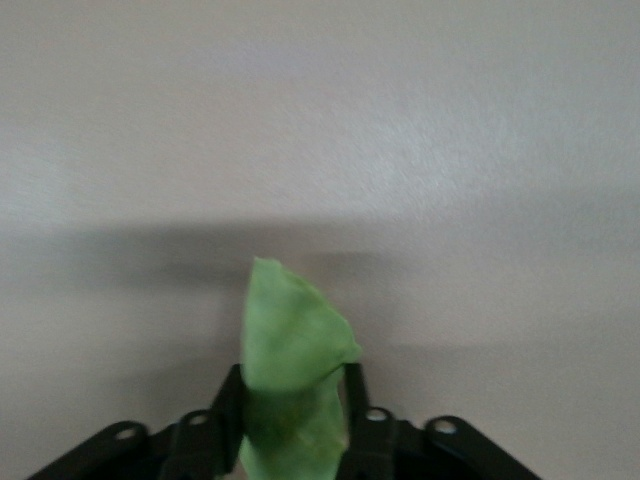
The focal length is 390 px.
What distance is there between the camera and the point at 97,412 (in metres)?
0.176

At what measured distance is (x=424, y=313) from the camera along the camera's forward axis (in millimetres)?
172

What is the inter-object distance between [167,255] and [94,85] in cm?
7.8

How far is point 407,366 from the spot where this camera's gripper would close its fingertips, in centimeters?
5.1

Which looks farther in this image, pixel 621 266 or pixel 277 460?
pixel 621 266

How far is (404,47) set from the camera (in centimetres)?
16.2

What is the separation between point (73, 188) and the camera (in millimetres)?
167

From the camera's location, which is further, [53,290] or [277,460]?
[53,290]

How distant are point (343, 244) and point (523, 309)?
0.086 meters

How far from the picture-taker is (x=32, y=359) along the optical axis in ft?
0.569

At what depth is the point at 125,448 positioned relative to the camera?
3.99 inches

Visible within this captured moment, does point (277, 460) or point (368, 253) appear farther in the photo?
point (368, 253)

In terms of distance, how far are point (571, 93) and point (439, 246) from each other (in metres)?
0.086

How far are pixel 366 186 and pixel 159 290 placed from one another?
102mm

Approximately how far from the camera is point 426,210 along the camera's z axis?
168mm

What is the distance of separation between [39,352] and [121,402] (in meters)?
0.043

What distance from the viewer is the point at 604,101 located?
0.165 meters

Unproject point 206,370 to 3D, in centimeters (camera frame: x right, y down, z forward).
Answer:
(-5.2, 5.8, 17.4)

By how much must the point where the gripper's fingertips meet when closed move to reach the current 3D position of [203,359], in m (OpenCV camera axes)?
(-0.043, -0.007, 0.010)

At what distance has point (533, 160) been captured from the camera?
0.547 ft

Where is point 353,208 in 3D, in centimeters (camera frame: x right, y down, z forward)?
(1.4, -1.4, 16.8)

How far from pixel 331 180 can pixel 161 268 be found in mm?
84

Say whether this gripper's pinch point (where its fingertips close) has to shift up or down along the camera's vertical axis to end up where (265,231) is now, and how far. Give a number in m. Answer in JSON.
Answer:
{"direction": "up", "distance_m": 0.064}

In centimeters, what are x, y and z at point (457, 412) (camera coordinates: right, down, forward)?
(6.2, 7.9, 17.7)

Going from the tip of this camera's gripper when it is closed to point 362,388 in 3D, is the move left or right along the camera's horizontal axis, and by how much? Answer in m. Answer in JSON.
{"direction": "right", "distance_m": 0.025}
